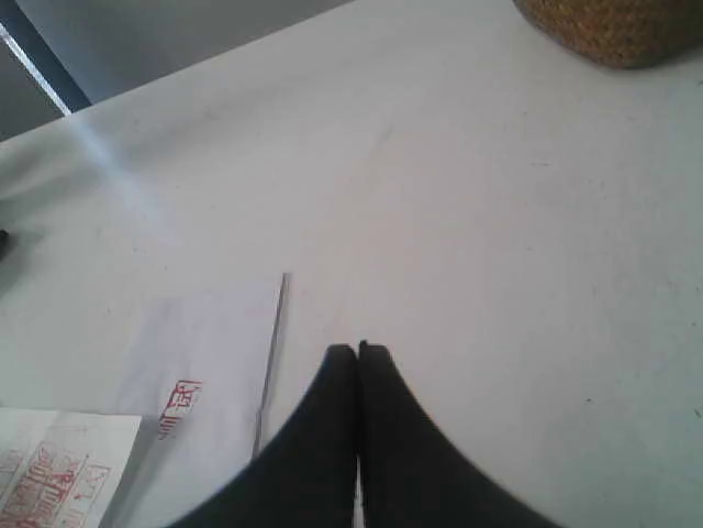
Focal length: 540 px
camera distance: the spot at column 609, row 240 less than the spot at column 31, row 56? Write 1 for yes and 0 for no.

1

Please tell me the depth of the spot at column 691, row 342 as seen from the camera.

0.227 metres.

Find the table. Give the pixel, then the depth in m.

column 472, row 220, 0.322 metres

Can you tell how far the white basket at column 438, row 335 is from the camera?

No white basket in view, so I can't say.

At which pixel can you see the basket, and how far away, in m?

column 615, row 26, 0.353 metres

